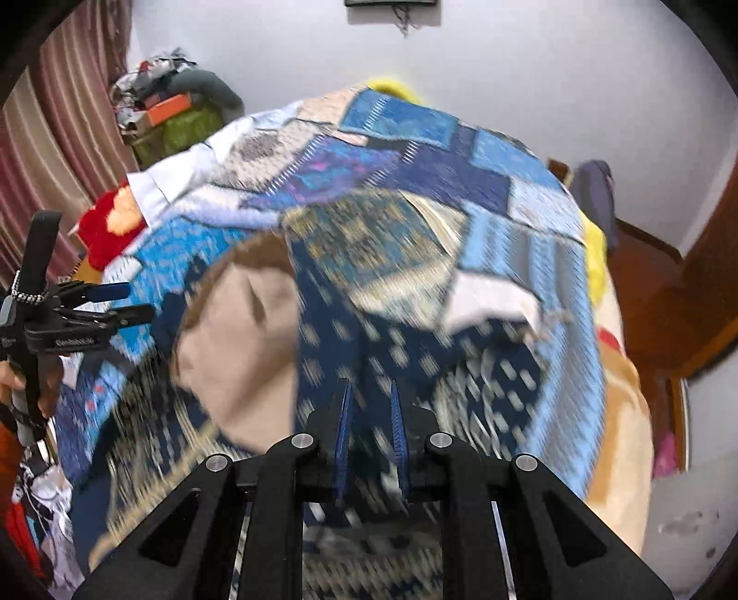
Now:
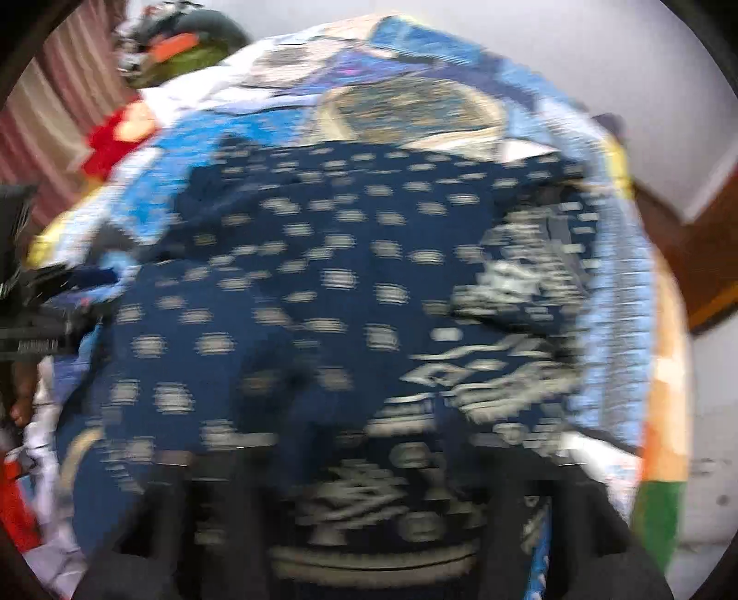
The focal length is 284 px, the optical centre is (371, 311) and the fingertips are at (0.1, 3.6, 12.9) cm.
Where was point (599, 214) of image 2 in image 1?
[543, 371]
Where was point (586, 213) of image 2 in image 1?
[529, 377]
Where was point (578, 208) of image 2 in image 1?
[520, 372]
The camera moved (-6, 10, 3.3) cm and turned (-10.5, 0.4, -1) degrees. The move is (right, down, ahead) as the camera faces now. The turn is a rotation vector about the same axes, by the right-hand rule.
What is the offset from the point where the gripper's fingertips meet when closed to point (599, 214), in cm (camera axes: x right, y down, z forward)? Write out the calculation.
Same point in image 1: (543, 371)
Lens distortion: too large to triangulate
Depth ≈ 18.6 cm
Right of the camera ≈ 21.1 cm
Down from the camera ≈ -8.9 cm
From the fingertips = (right, down, depth) - fingertips = (21.1, -8.9, 18.6) - (0.1, 3.6, 12.9) = (21.0, -12.5, 5.7) cm
Is that point where the fingertips would close? no
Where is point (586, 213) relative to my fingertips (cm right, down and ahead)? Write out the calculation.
Same point in image 1: (529, 377)
Lens distortion: too large to triangulate
Depth ≈ 18.4 cm
Right of the camera ≈ 18.9 cm
Down from the camera ≈ -8.5 cm
From the fingertips = (right, down, depth) - fingertips = (18.9, -8.5, 18.4) - (0.1, 3.6, 12.9) = (18.8, -12.1, 5.5) cm
Is that point where the fingertips would close? no
